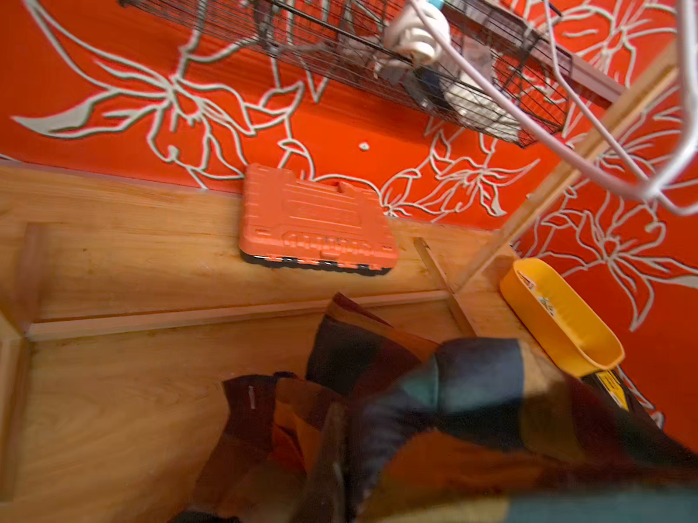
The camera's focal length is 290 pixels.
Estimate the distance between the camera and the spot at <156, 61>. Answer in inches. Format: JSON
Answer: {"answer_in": 15.7}
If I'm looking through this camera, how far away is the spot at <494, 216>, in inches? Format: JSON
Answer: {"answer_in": 33.6}
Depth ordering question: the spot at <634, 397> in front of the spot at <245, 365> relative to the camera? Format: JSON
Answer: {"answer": false}
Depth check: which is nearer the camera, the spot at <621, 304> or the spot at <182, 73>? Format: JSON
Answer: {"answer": "spot at <182, 73>"}
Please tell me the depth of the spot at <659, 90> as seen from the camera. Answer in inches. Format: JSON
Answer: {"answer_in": 12.1}
